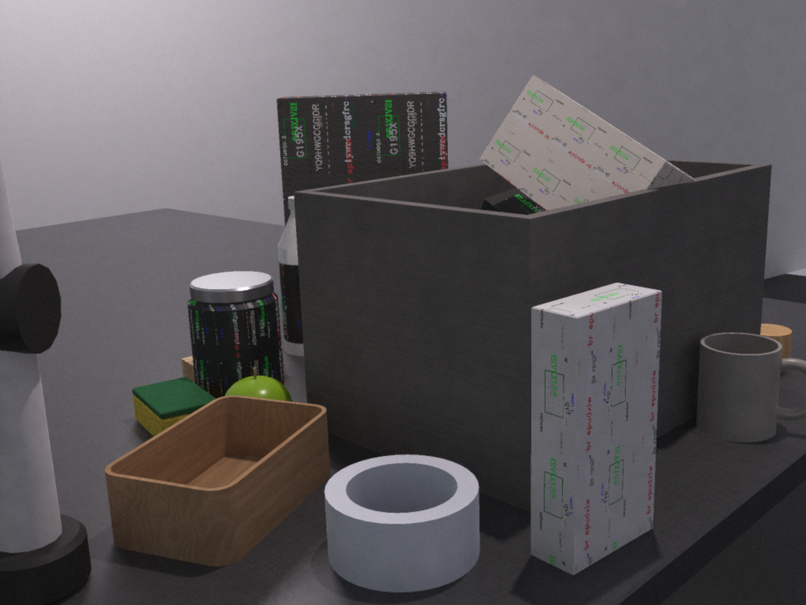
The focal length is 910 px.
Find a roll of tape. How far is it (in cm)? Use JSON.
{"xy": [402, 537], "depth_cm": 57.2}
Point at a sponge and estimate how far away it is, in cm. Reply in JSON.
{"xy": [168, 402], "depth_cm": 83.6}
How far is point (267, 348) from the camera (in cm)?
89.6
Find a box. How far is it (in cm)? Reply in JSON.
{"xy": [593, 422], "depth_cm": 57.9}
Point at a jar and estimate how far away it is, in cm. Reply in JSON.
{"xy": [234, 329], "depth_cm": 87.4}
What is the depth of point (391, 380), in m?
0.761
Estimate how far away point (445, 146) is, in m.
1.086
